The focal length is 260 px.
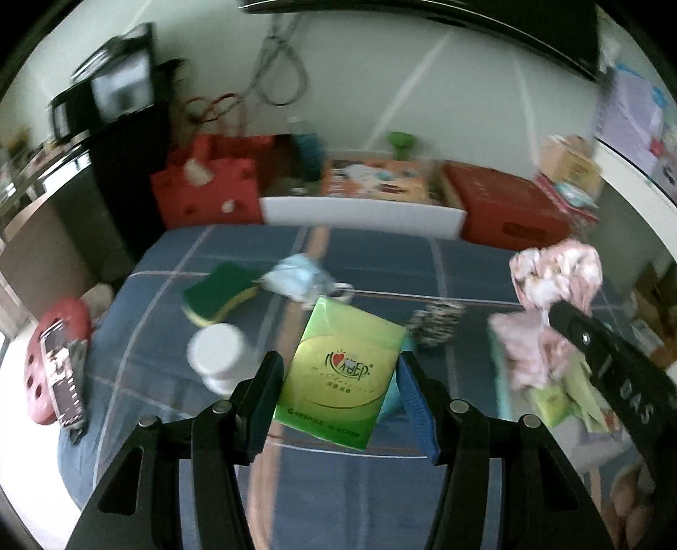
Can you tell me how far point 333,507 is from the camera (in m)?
0.19

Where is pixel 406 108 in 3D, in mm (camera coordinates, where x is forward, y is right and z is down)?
(561, 187, -496)

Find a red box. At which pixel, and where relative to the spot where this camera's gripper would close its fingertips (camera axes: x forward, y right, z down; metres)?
[508, 203], offset (0.354, 0.397, -0.238)

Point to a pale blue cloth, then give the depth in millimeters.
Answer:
[292,275], 347 millimeters

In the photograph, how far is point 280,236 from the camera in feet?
1.49

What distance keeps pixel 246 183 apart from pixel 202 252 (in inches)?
6.35

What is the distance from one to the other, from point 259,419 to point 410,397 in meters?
0.06

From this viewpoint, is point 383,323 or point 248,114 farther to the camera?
point 248,114

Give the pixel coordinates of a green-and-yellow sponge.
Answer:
[220, 292]

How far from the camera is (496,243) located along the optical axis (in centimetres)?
52.3

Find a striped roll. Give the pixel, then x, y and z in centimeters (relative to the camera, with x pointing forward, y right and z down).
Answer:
(436,324), at (27.5, 11.1, 3.7)

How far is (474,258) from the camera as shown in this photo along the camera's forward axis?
1.370ft

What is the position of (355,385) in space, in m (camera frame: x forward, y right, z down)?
(0.107, 0.008, 0.041)

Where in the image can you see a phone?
(59,372)

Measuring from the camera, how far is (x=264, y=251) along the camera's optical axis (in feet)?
1.39

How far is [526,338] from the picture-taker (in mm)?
236

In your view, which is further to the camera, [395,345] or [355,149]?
[355,149]

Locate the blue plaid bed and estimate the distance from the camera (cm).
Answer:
(339, 499), 19.2 cm

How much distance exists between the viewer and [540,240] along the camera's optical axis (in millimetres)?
506

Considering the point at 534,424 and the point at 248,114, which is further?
the point at 248,114

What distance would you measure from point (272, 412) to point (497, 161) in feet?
2.83

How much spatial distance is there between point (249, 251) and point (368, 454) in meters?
0.35

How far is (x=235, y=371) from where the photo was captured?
20.0cm
